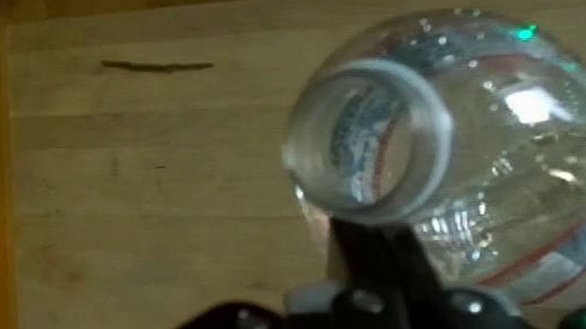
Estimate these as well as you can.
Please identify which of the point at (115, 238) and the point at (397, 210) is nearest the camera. That would be the point at (397, 210).
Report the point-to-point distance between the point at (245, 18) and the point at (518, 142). My estimate is 14 in.
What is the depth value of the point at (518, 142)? Somewhere near 7 in.
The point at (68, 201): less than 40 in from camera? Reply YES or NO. YES
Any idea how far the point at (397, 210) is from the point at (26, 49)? My estimate is 18 in.
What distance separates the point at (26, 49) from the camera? Somewhere near 22 in.
